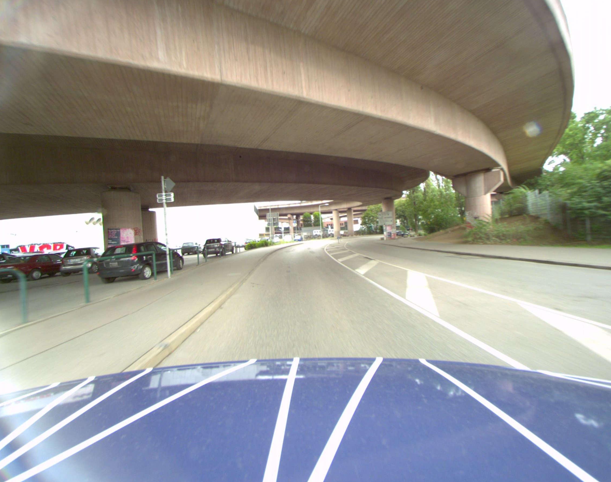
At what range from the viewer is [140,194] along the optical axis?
54.0ft

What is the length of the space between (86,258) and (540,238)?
28.6 metres

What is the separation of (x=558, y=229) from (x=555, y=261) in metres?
9.79

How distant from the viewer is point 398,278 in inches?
337

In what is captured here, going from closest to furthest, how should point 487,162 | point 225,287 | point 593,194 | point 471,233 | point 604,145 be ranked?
point 225,287 → point 593,194 → point 487,162 → point 471,233 → point 604,145

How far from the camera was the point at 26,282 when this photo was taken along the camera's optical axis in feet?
42.5

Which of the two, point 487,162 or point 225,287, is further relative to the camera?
point 487,162

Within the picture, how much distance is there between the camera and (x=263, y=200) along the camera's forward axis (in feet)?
84.7

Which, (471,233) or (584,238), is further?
(471,233)

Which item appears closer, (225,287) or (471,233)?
(225,287)

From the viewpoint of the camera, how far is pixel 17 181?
39.0 feet

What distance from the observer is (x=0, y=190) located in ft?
39.6

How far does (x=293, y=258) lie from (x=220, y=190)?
7.91 metres

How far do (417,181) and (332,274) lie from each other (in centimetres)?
4086

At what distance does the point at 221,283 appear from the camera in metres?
8.08

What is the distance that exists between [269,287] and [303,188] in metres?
16.1

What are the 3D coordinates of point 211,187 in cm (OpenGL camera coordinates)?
(-681, 384, -1723)

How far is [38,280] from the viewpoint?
12629 millimetres

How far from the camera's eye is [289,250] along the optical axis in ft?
80.7

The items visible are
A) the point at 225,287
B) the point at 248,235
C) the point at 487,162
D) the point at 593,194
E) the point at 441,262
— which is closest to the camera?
the point at 225,287

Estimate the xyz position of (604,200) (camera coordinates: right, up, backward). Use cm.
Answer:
(1507, 208, -1294)

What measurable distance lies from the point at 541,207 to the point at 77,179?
32323 millimetres

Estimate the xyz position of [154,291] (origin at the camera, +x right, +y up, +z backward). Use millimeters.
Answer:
(-4678, -1557, -7416)
